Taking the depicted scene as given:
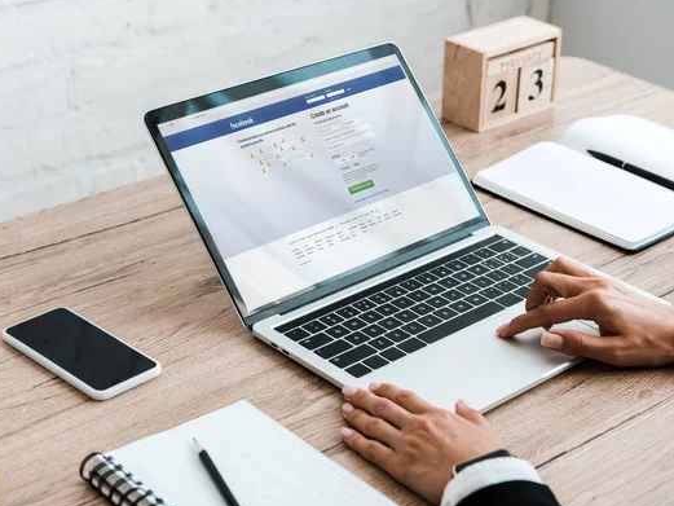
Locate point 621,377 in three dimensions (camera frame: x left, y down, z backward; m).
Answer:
(-0.31, 0.13, -1.10)

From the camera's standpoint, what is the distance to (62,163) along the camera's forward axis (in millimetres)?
2377

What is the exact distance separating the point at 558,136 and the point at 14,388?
100cm

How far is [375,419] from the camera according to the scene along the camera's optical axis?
0.99 meters

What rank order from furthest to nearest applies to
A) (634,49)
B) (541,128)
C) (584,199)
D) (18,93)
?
(634,49)
(18,93)
(541,128)
(584,199)

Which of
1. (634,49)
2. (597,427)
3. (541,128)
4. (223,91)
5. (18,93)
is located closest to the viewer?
(597,427)

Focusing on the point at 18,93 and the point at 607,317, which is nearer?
the point at 607,317

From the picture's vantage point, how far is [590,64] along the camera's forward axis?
2.01 metres

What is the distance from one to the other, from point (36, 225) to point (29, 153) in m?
0.94

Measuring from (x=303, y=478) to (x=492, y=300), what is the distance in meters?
0.39

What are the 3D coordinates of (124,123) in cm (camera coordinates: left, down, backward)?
(51, -31, -245)

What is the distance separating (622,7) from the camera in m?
2.91

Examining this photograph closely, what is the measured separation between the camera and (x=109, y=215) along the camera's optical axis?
146 cm

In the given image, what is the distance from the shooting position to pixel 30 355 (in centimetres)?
113

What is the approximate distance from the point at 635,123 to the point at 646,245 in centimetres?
33

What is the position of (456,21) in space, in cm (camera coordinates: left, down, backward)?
(-34, -67, -295)

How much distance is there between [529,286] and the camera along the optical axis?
125 centimetres

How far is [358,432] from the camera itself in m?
0.99

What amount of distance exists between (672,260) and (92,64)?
1481 millimetres

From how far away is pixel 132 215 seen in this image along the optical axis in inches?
57.5

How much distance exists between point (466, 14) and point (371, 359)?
6.75ft

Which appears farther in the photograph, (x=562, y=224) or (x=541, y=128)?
(x=541, y=128)

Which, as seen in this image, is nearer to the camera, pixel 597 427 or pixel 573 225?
pixel 597 427
